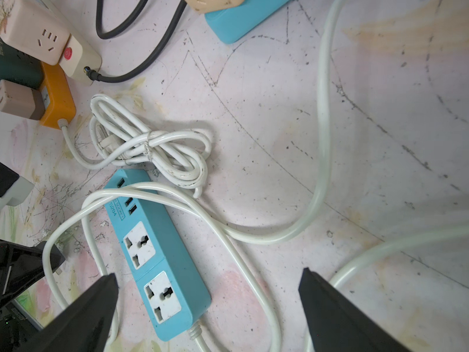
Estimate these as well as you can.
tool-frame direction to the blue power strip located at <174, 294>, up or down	down
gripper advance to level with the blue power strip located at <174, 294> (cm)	5
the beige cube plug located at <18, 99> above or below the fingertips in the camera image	above
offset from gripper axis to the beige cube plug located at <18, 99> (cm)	26 to the left / 5 up
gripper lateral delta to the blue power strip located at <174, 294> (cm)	3 to the left
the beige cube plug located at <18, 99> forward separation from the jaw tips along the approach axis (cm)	22
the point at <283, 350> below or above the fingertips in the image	below
